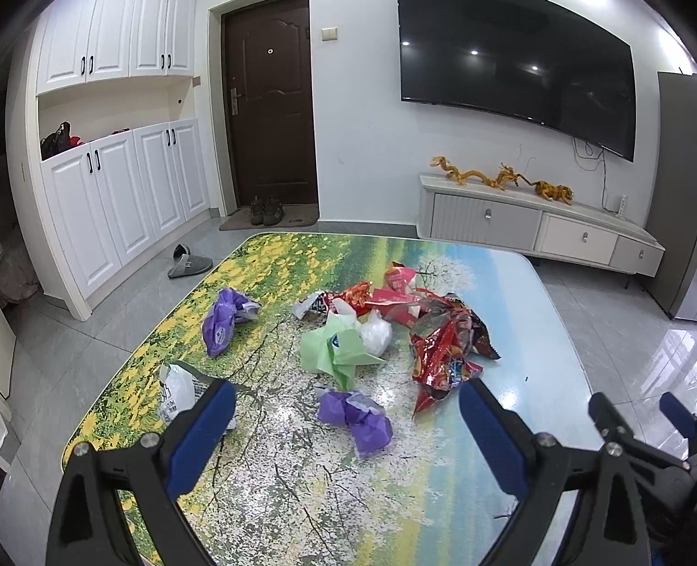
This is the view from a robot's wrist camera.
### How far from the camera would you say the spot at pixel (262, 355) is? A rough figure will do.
0.3 m

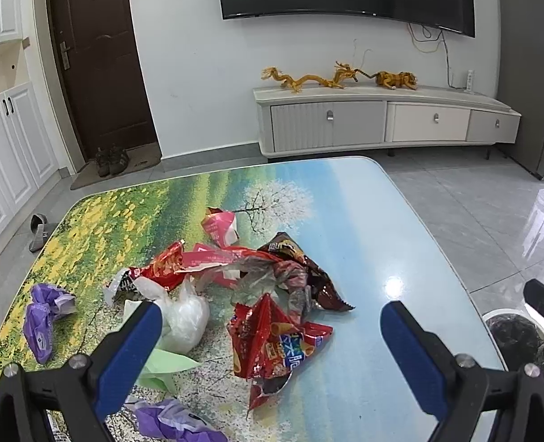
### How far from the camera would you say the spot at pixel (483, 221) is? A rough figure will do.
1.0 m

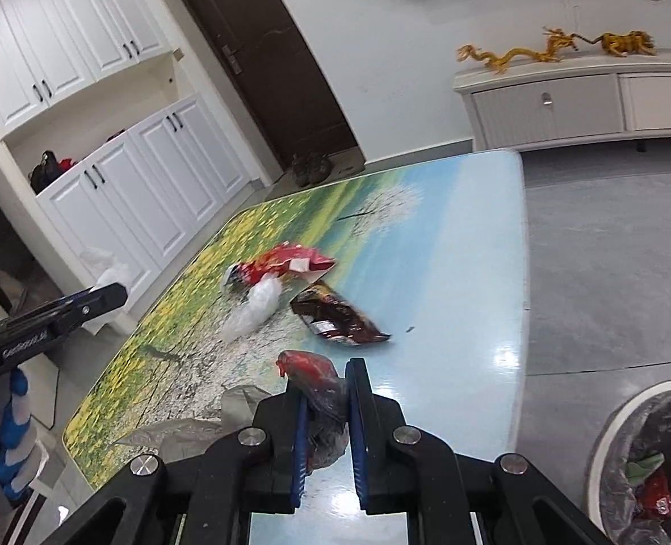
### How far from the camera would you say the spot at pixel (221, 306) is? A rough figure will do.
0.5 m

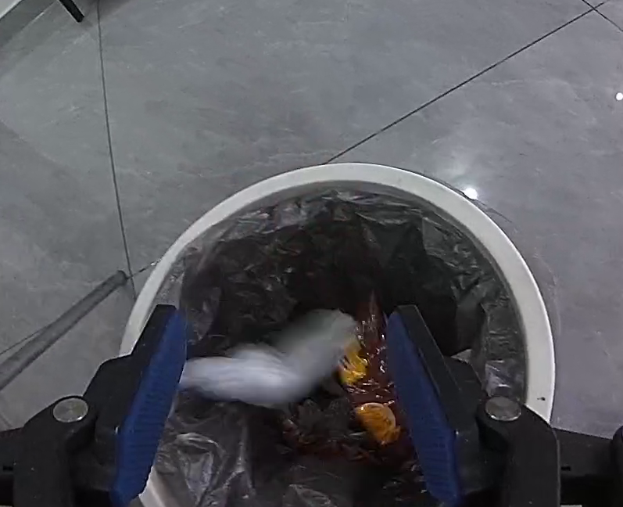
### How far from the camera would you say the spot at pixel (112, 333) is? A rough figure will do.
0.6 m

